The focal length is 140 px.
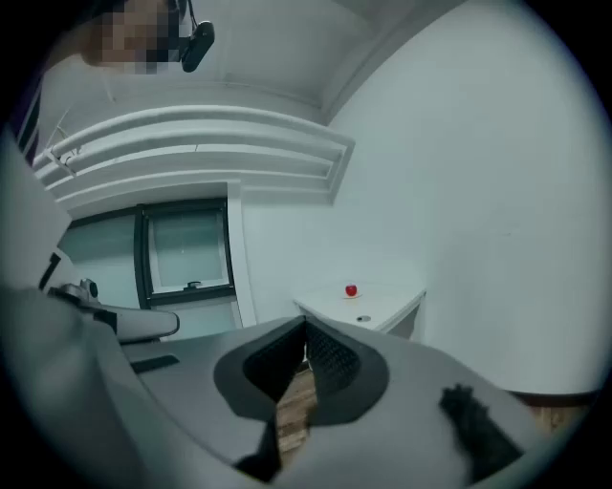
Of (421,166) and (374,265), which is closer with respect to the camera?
(421,166)

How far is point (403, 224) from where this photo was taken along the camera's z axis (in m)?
0.859

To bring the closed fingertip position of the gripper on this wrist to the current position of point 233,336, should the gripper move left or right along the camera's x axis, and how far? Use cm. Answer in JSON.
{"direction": "left", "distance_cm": 3.5}

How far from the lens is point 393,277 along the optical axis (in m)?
0.949

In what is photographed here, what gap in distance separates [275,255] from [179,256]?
88.8cm

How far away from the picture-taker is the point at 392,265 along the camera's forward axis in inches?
37.63

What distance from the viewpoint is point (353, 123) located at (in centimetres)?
106.6

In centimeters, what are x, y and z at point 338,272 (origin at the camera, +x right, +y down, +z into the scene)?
(31.1, 29.4, 143.4)

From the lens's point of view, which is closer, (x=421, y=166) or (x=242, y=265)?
(x=421, y=166)

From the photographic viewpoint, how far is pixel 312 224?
137.0 centimetres

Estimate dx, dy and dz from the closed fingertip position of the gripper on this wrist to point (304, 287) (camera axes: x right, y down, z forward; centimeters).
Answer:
(-1.8, 33.9, 114.2)

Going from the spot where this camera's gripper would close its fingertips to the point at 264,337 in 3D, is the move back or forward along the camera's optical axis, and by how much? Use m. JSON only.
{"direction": "back", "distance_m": 0.034}

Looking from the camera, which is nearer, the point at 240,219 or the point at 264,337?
the point at 264,337

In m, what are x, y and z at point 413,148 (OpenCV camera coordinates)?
(0.672, -0.605, 0.694)

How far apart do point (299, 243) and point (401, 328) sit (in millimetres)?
1062

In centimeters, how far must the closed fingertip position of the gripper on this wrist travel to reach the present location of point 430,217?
95.6

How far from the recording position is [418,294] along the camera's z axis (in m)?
0.686

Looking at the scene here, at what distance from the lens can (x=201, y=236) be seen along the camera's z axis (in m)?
1.146

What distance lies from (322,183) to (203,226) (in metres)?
1.280

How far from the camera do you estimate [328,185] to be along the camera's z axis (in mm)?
1518

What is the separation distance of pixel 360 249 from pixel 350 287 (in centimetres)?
41.2

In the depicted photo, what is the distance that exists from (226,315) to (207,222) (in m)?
0.879

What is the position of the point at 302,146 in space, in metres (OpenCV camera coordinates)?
(-0.040, -0.829, 1.093)

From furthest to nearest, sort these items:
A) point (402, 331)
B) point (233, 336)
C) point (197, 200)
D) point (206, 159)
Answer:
1. point (197, 200)
2. point (206, 159)
3. point (402, 331)
4. point (233, 336)

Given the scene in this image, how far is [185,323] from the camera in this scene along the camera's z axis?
0.957 meters

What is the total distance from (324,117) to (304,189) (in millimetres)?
1010

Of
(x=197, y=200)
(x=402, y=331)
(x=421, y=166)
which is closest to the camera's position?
(x=421, y=166)
